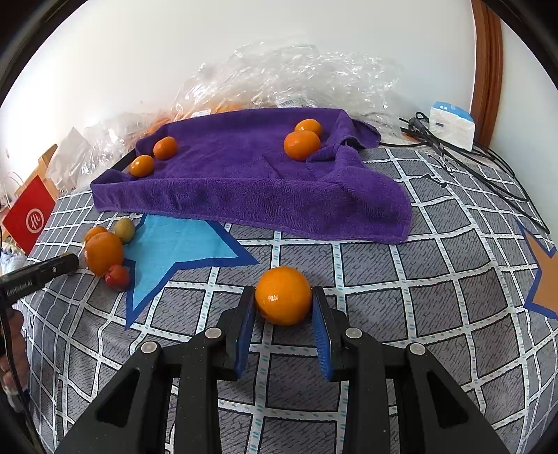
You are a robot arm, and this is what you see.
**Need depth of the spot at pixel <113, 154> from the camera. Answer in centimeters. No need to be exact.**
Around 30 cm.

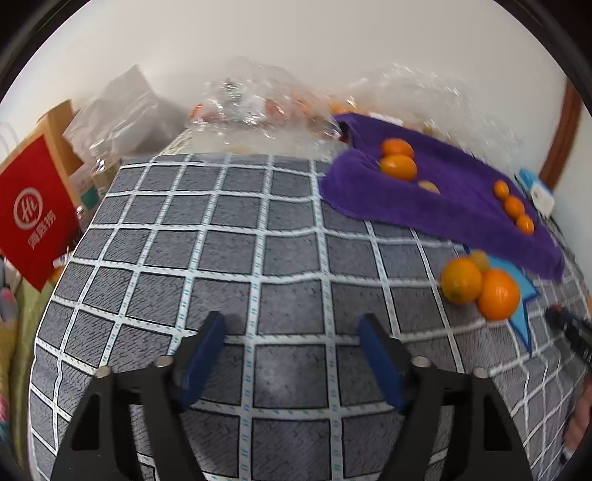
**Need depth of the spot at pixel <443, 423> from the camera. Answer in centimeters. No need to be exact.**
Around 8 cm.

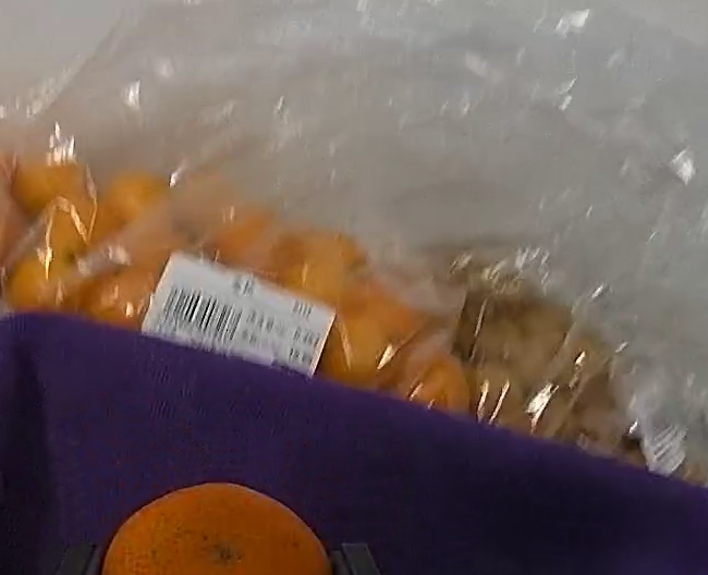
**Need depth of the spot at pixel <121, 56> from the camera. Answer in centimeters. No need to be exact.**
Around 20 cm.

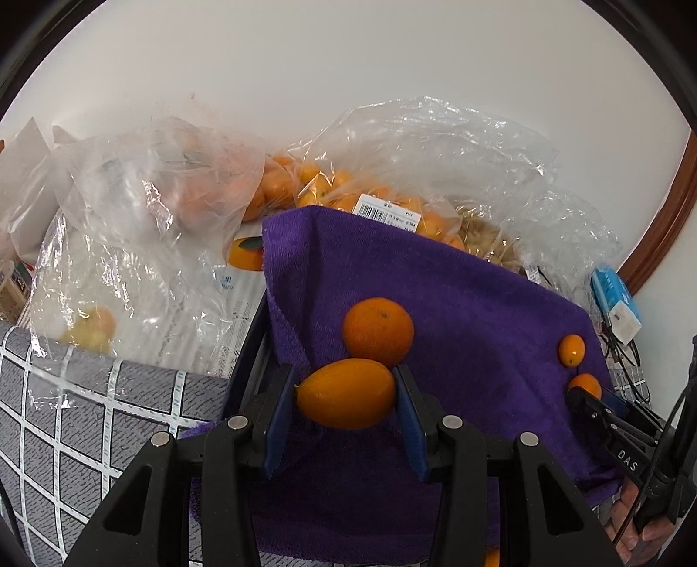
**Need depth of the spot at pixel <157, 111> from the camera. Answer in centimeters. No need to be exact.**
Around 21 cm.

